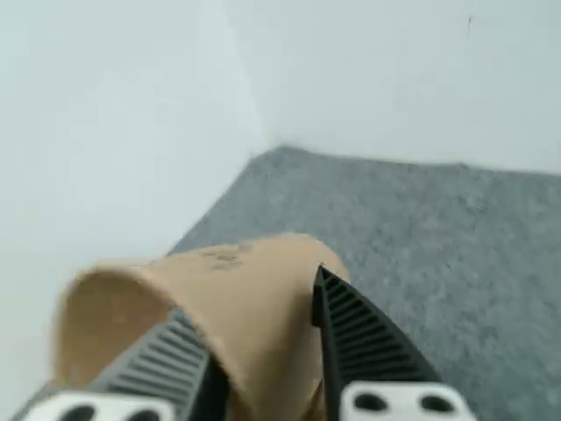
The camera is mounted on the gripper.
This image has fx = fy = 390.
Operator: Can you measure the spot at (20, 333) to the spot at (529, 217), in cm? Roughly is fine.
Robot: 53 cm
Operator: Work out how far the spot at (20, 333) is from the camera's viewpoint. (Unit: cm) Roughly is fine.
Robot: 39 cm
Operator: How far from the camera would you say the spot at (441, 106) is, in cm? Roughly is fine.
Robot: 47 cm
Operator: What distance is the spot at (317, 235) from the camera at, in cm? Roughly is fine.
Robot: 47 cm
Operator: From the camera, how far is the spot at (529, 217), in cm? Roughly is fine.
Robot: 41 cm
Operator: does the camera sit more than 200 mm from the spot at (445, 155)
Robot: yes
